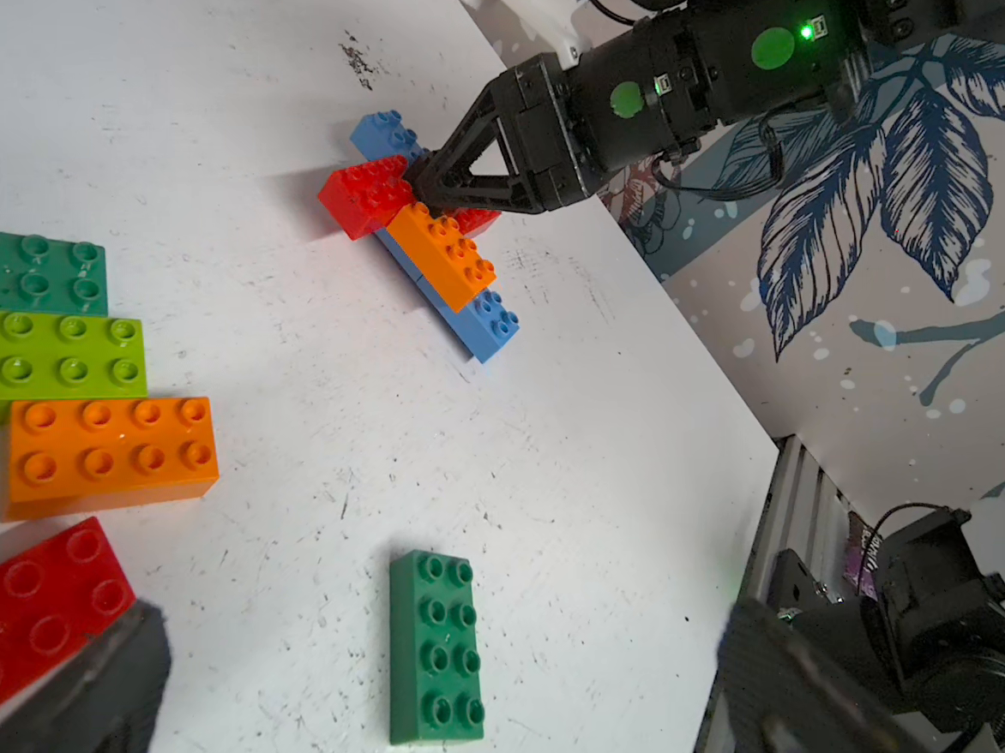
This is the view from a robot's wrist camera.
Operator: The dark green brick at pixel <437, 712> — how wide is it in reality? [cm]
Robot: 3.5
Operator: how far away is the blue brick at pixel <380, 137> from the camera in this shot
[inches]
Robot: 14.5
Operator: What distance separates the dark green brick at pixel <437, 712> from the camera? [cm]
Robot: 22.1
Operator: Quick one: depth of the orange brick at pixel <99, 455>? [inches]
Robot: 7.6
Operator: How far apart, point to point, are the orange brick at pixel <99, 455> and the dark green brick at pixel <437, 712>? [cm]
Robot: 15.3
